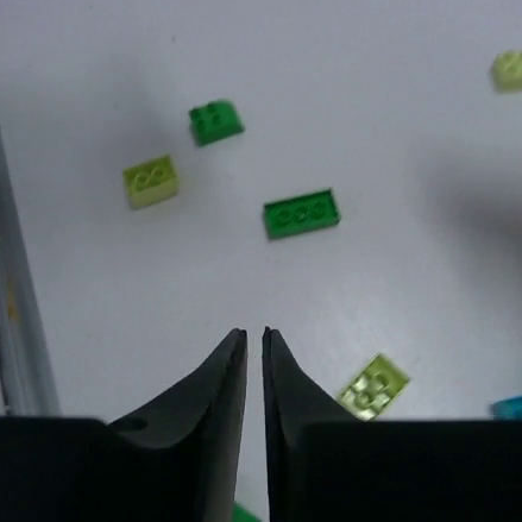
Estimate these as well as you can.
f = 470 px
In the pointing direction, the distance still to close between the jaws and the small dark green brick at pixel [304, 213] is 23 cm.
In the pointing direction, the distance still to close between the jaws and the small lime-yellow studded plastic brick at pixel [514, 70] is 36 cm.
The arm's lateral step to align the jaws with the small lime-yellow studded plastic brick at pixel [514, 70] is 23 cm right.
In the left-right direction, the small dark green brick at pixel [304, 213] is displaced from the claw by 3 cm right.
